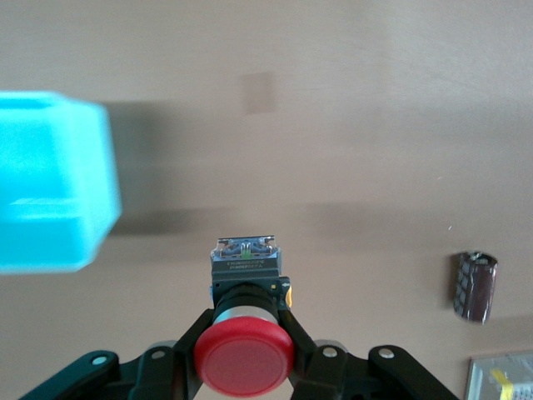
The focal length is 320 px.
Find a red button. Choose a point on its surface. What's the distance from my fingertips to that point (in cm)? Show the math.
Where the fingertips would meet: at (248, 325), depth: about 16.4 cm
Red button: at (245, 353), depth: about 12.4 cm
Ahead = object depth - fingertip depth = 12.4 - 16.4 = -4.0 cm
Right of the fingertips: about 0.1 cm
Down from the fingertips: about -0.4 cm
Total distance = sqrt(ahead^2 + right^2 + down^2) = sqrt((-4.0)^2 + 0.1^2 + (-0.4)^2) = 4.0 cm
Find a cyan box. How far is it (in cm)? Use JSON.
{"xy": [60, 196], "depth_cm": 26.6}
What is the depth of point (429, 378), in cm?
9.6
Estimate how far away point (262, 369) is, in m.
0.126
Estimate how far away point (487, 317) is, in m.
0.298
